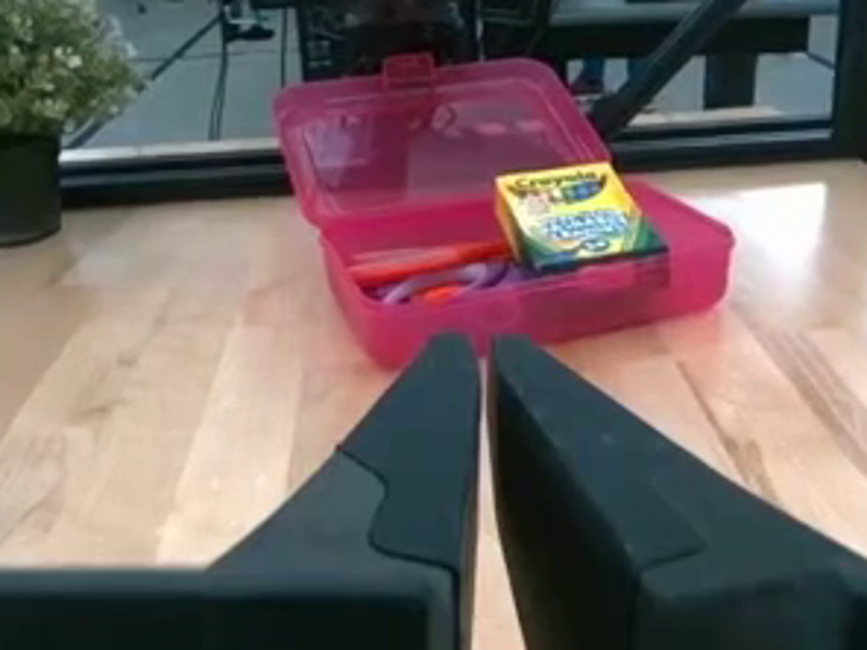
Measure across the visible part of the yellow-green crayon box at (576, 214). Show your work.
Actual span ≈ 7.8 cm
Endpoints: (501, 229), (636, 204)
Span in pixels = √((636 − 501)² + (229 − 204)²) = 137 px
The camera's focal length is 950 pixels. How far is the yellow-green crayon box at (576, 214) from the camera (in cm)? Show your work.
Distance from the camera = focal length × actual span / span in pixels = 950 × 7.8 / 137 = 54.1 cm
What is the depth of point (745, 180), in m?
0.72
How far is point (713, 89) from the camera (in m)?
1.11
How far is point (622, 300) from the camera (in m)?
0.50
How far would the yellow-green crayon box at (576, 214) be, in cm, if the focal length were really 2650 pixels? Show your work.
Distance from the camera = focal length × actual span / span in pixels = 2650 × 7.8 / 137 = 150.9 cm
